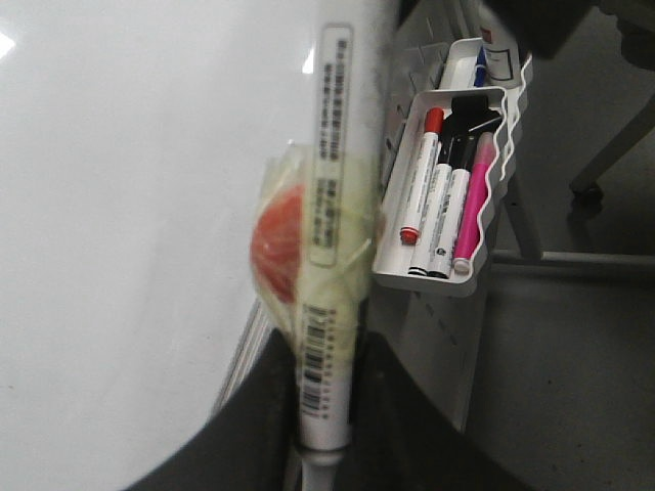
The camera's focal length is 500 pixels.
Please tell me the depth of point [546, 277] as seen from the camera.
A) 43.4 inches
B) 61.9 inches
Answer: A
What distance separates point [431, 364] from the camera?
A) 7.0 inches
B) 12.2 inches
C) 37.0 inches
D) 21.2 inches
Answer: D
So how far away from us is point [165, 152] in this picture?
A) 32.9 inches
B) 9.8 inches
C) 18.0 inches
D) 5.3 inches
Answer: B
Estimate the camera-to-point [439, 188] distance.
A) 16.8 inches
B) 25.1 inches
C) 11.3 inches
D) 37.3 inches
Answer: A
